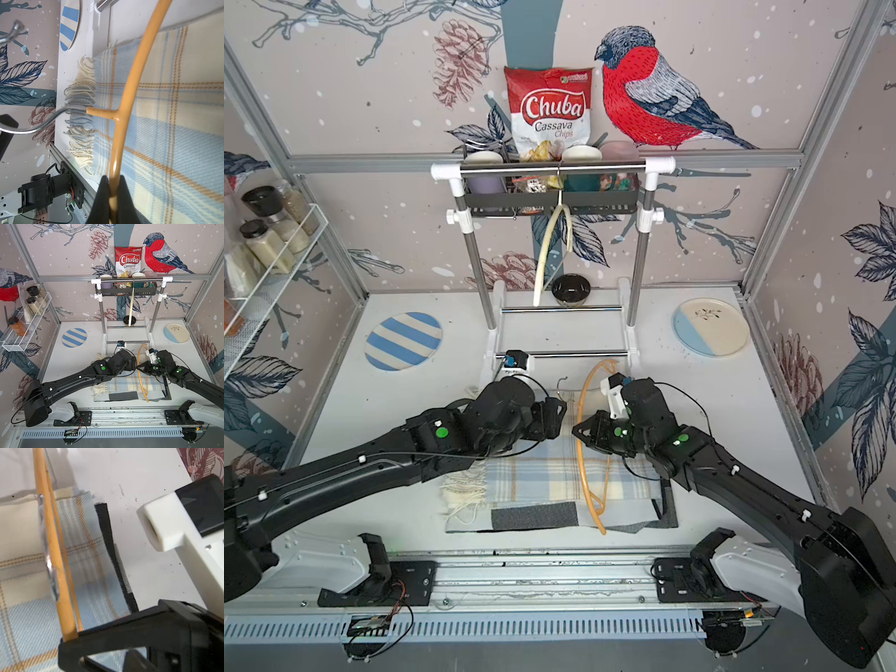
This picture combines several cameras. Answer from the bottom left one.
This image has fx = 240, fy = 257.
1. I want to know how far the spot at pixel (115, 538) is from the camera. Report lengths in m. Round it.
0.43 m
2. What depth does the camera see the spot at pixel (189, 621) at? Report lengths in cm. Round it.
17 cm
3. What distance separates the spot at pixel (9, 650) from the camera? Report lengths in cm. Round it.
25 cm
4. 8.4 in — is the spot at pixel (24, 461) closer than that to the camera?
No
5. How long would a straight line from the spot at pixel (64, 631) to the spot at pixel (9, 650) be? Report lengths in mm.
114 mm
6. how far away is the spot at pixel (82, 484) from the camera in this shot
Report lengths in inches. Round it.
14 in
